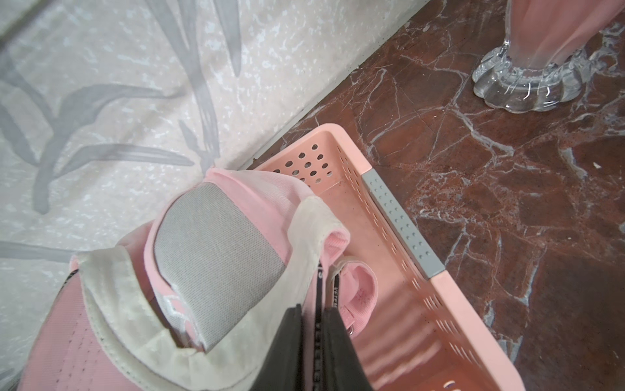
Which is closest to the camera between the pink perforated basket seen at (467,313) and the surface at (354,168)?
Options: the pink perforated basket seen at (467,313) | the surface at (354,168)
the pink perforated basket seen at (467,313)
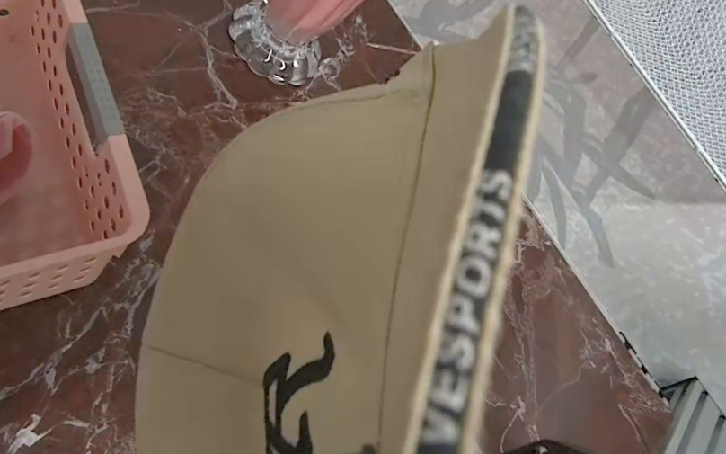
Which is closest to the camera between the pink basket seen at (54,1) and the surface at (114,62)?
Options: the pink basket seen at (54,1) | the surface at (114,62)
the pink basket seen at (54,1)
